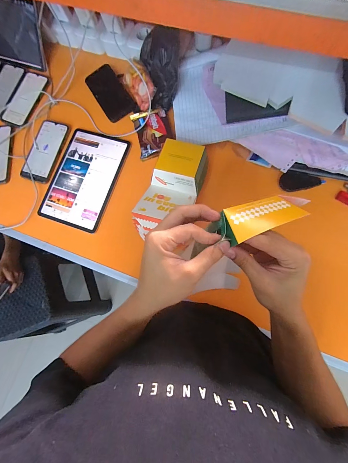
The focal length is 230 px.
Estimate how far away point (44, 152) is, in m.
0.601
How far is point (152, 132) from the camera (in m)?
0.569
